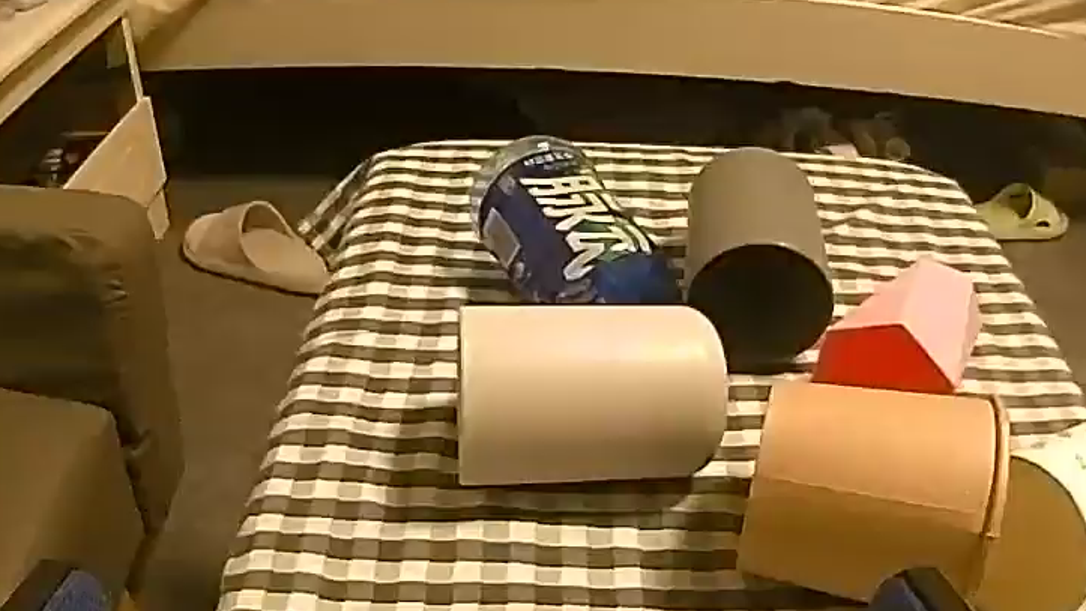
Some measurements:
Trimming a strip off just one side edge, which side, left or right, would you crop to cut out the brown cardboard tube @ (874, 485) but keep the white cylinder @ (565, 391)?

Right

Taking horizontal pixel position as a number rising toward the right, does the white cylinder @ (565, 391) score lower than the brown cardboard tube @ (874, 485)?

Yes

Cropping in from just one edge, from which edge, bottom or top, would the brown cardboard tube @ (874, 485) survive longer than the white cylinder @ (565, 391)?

Top

